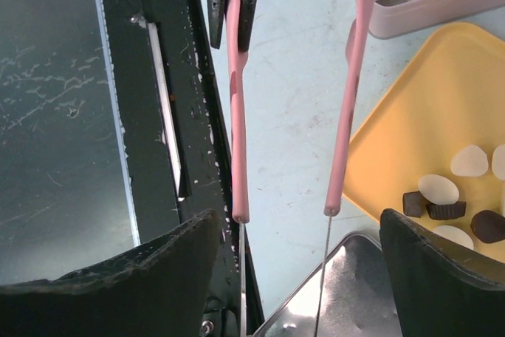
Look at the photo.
(1) If the yellow plastic tray at 473,94 were shoved to the left across the picture, would it head toward the middle or the edge?
Solution: The middle
(2) If the camera turned away from the yellow plastic tray at 473,94 by mistake, from which edge of the view would the yellow plastic tray at 473,94 leave, right or left?
Solution: Right
